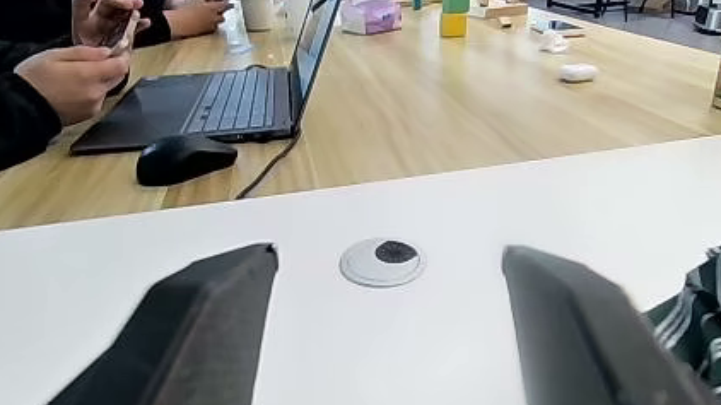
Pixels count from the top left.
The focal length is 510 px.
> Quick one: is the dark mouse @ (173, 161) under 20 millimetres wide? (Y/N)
N.
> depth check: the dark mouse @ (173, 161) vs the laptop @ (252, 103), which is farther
laptop
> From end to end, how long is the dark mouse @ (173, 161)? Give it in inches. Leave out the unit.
3.0
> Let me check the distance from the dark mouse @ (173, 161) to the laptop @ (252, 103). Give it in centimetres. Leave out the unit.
19.4
